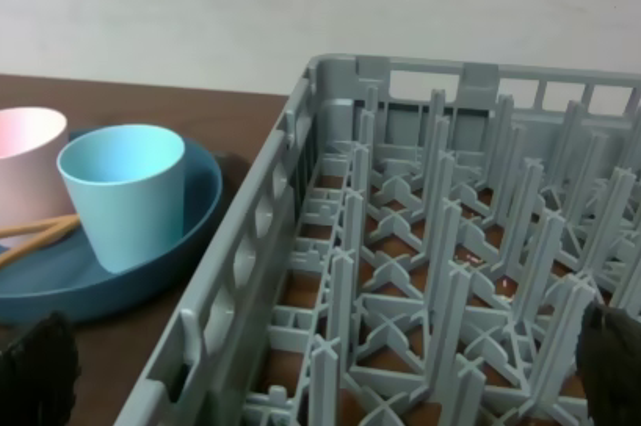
> fingertips—the rack at <243, 295> distance?
(1) 15.9 centimeters (2) 7.8 centimeters (3) 11.1 centimeters (4) 5.4 centimeters
(1) 15.9 centimeters
> Would a 40 centimeters advance of the TCP along its approach vector fall short of the plate at <157, 271>?
(1) Yes (2) No
(2) No
> How far left/right must the TCP travel to sit in line with the plate at <157, 271>?
(1) 9.6 centimeters right (2) 9.6 centimeters left
(2) 9.6 centimeters left
